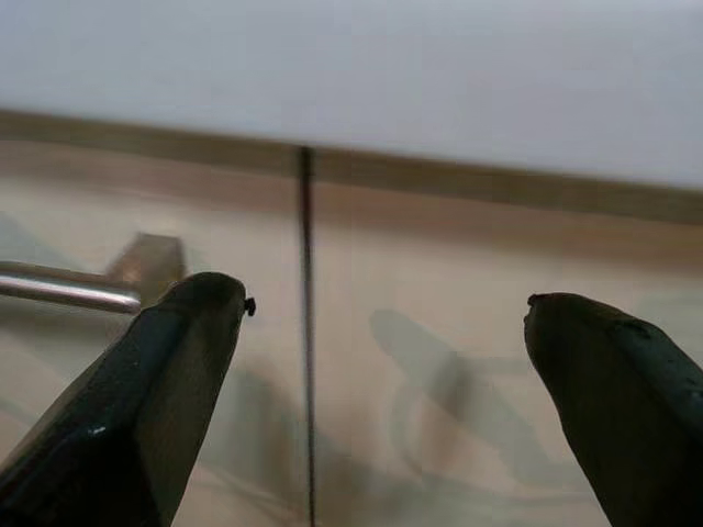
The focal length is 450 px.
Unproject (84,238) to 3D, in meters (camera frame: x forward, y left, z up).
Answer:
(0.152, 0.091, 0.006)

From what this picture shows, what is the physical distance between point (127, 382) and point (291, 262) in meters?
0.094

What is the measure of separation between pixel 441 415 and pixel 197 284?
13.9 centimetres

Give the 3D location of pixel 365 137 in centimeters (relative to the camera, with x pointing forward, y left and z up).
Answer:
(9.0, -0.3, 2.4)

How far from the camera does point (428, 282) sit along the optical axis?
14.8 cm

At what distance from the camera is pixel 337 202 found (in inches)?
5.32

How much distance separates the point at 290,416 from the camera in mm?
206

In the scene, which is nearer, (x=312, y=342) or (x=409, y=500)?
(x=312, y=342)

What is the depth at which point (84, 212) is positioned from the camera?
14.7 centimetres

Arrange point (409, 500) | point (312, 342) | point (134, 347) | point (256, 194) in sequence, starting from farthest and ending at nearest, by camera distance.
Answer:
point (409, 500) → point (312, 342) → point (256, 194) → point (134, 347)

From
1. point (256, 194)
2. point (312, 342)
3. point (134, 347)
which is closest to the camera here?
point (134, 347)

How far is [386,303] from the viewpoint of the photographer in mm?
157

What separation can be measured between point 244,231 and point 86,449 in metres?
0.097

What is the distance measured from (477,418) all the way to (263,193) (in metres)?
0.129

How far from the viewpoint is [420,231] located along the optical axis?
13.6 centimetres

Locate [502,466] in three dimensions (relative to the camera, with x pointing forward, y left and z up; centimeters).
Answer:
(20.1, -7.0, -9.5)

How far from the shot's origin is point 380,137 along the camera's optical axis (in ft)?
0.292

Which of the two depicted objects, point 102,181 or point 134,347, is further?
point 102,181

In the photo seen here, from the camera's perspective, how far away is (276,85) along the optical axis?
0.087m

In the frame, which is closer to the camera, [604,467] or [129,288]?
[604,467]

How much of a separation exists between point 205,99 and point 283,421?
0.160 m

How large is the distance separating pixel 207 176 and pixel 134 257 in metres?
0.039

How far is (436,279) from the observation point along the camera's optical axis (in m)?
0.147
